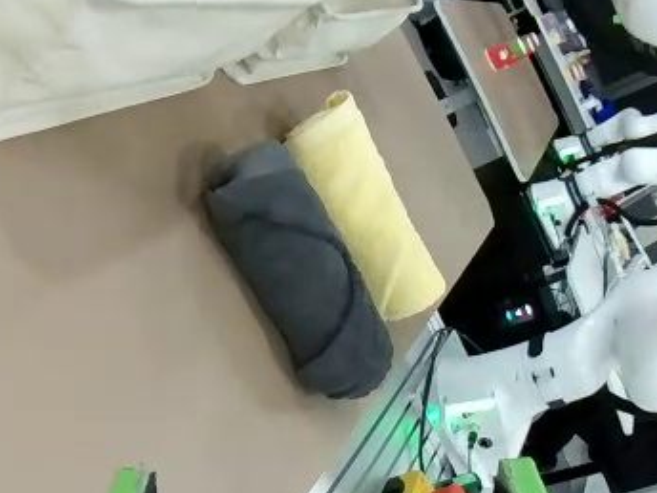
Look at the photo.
Now find how far point <457, 371> is from point <491, 104>. (Unit: centimeters) Number only.
113.0
Now find how far point <382, 104> is from point <222, 406>. (Unit: centimeters) Number only.
56.4
Now find how far point <325, 268> is from point <528, 85>. (Unit: centimeters) Number only.
224.9
Where along the depth axis is point <528, 85>, counting from the camera? (Unit: centimeters) Number only.
252.8
What's the z-distance of point <491, 104> from the camera? (Unit: centimeters) Number only.
196.5
Find the distance between point <325, 268> and the camera. (Unit: centimeters) Number only.
51.0
Tell me which of point <487, 64> and point <457, 371> is more distant from the lens.
point <487, 64>
Point <382, 104>: less than 130 cm from camera?
Yep.
